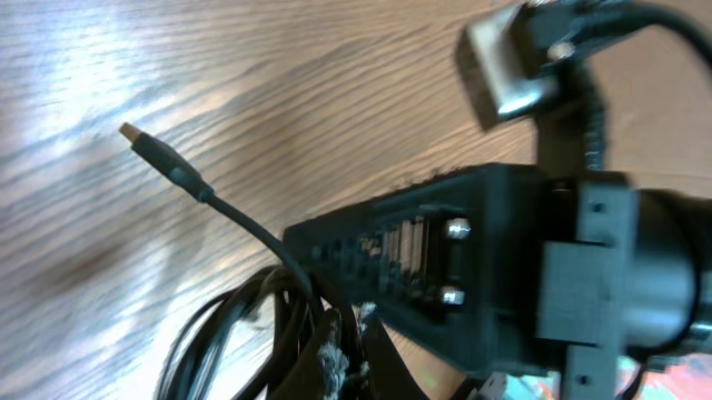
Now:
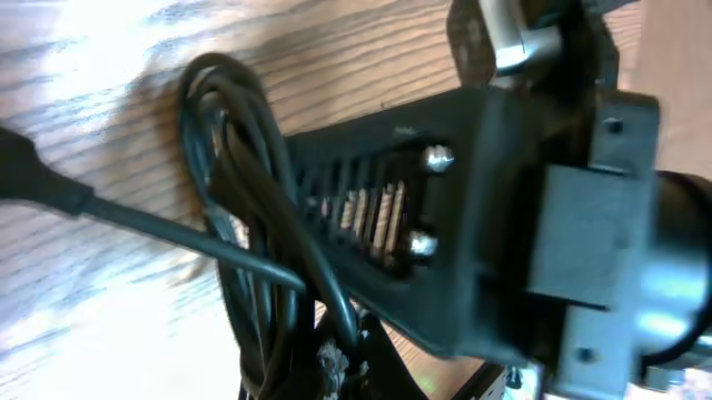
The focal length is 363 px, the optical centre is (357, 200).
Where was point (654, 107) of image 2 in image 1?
moved
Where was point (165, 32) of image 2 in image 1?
[144, 110]
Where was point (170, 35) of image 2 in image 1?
[148, 110]
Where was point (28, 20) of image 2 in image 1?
[40, 120]
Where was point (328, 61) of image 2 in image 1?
[284, 108]
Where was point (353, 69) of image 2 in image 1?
[307, 110]
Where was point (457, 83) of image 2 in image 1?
[408, 105]
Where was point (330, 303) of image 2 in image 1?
moved
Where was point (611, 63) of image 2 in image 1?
moved
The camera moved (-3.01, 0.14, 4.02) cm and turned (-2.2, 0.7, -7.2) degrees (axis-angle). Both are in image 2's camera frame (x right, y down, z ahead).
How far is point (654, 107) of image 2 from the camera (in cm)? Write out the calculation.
Match in image 1: it moved, so can't triangulate
Depth: about 7.5 cm
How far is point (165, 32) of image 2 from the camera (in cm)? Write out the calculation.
Match in image 1: (144, 110)
Lens distortion: small
Corrected for the turn = (144, 110) rotated by (2.2, -0.7, 7.2) degrees = (150, 67)
Parallax in y = 67 - 32 = 35 px
Pixels from centre = 67 - 200 = -133 px
Depth = (focal length * move down - pixels from centre * move ahead) / parallax = (363 * 0.14 - (-133) * 4.02) / 35 = (50.82 - (-534.66)) / 35 = 585.48 / 35 = 16.7 cm
